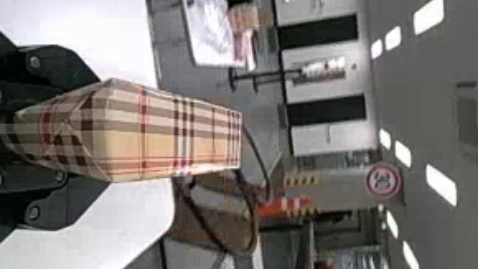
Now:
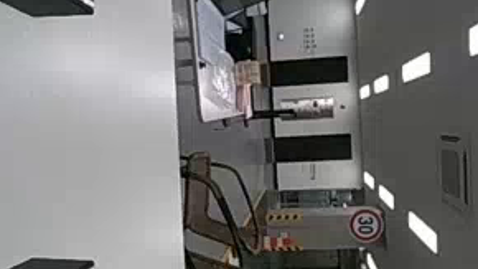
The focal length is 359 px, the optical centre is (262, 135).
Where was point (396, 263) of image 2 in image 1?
[415, 218]
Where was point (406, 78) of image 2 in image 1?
[419, 29]
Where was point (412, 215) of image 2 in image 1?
[430, 168]
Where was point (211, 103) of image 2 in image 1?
[205, 45]
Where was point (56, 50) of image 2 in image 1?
out of view
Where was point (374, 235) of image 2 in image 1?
[392, 190]
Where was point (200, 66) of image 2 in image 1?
[188, 5]
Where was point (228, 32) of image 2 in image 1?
out of view
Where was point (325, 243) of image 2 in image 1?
[344, 204]
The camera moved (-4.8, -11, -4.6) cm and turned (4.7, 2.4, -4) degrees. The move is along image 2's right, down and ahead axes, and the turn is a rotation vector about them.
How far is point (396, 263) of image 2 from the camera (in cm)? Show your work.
In image 1: (415, 218)
Lens distortion: small
Corrected for the turn = (415, 218) rotated by (-4.7, -2.4, 4) degrees = (394, 258)
Shift in y = 258 - 263 = -5 px, too small to triangulate
Estimated depth ≈ 685.5 cm
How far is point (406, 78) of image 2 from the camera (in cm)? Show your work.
In image 1: (419, 29)
Lens distortion: small
Corrected for the turn = (419, 29) rotated by (-4.7, -2.4, 4) degrees = (404, 72)
Shift in y = 72 - 78 = -6 px, too small to triangulate
Estimated depth ≈ 568.3 cm
